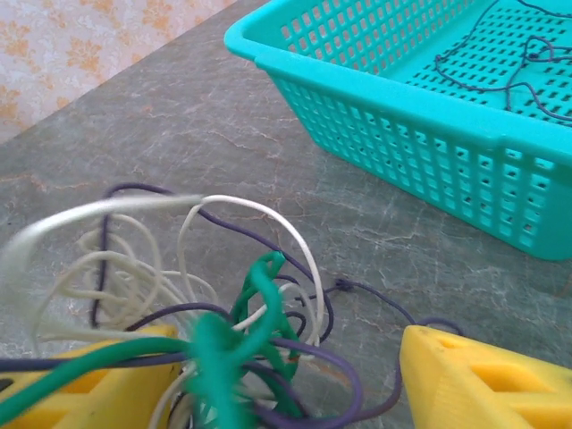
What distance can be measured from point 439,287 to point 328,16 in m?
0.215

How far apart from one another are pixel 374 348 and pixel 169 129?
0.318m

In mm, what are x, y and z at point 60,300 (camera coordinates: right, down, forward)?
(-172, 67, 260)

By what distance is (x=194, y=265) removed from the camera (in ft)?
0.813

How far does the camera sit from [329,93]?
162 millimetres

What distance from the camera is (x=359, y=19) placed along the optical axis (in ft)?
0.941

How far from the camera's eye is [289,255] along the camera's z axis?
9.13 inches

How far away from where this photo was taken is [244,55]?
210 millimetres

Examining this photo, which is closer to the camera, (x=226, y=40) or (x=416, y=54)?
(x=226, y=40)

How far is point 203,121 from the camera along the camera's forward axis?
14.86 inches

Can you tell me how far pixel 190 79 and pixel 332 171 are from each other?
284mm

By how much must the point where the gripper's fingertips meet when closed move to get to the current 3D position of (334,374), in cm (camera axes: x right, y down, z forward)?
(2.2, 4.7, 8.3)

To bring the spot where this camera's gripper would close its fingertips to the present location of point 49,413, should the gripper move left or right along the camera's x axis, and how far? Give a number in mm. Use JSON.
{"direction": "left", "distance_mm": 41}

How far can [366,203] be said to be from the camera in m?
0.243

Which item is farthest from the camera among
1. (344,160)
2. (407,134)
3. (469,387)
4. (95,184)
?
(95,184)

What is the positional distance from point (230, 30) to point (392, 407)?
9.52 inches

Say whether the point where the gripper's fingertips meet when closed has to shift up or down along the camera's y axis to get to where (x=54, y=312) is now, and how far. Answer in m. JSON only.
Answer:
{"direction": "down", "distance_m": 0.039}

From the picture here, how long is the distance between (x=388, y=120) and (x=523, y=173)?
6.6 centimetres

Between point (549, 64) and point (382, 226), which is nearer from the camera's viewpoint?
point (382, 226)

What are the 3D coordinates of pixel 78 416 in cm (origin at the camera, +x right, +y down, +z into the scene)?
(-3.4, 3.2, 5.5)

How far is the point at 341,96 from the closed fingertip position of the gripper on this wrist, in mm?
109

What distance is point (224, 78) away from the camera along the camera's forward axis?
1.425ft

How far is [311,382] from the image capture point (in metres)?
0.177

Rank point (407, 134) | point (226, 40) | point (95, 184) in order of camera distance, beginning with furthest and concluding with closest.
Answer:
point (95, 184), point (226, 40), point (407, 134)

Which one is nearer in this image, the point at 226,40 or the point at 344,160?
the point at 226,40

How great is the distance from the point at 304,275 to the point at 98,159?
295 millimetres

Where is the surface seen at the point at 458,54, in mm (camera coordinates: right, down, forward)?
(159, -148, 326)
